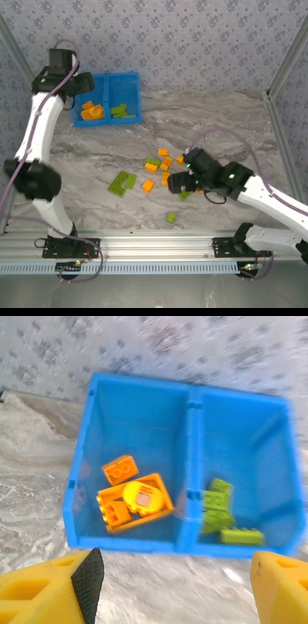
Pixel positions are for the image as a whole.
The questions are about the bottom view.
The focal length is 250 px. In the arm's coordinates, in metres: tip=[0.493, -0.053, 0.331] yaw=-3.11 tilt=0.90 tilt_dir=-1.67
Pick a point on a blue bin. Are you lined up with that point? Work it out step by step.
Blue bin: pixel (130, 543)
Spot straight below the gripper: (142, 582)
Gap right in the image ≈ -0.020 m
Gap up in the image ≈ 0.047 m
Image right, in the arm's axes = (cos(yaw), sin(yaw)) = (cos(-3.11), sin(-3.11)) = (-1.000, -0.032)
Image up, in the arm's axes = (-sin(yaw), cos(yaw)) = (0.032, -1.000)
Move = gap right × image right + gap up × image up = -0.020 × (-1.000, -0.032) + 0.047 × (0.032, -1.000) = (0.022, -0.046) m
Goal = tip + move = (0.493, -0.053) + (0.022, -0.046) = (0.515, -0.099) m
Distance to move = √(0.022² + (-0.046)²) = 0.051 m
Lined up (within 0.02 m)? 0.051 ≥ 0.02, so no
